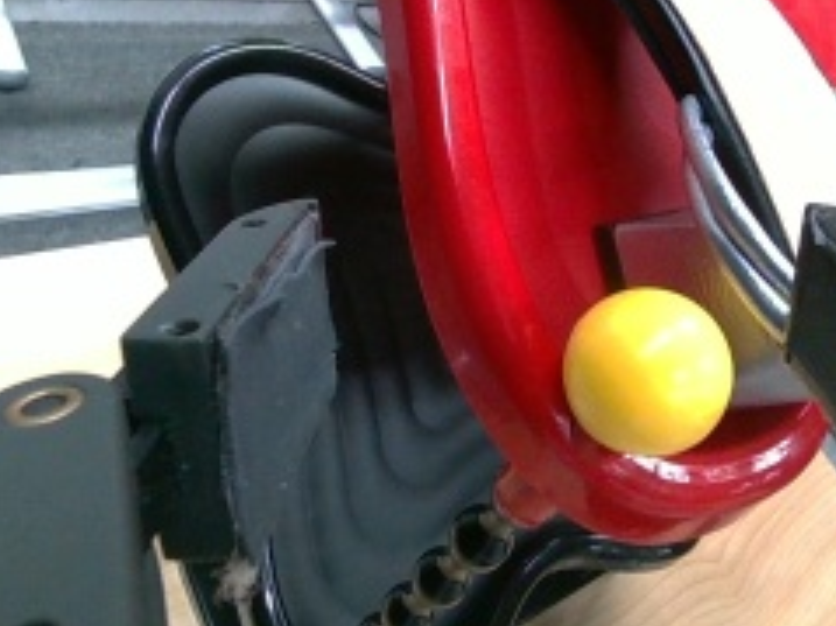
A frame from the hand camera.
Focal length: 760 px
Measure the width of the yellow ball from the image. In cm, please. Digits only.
3.0

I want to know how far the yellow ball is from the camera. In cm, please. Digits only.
13.1

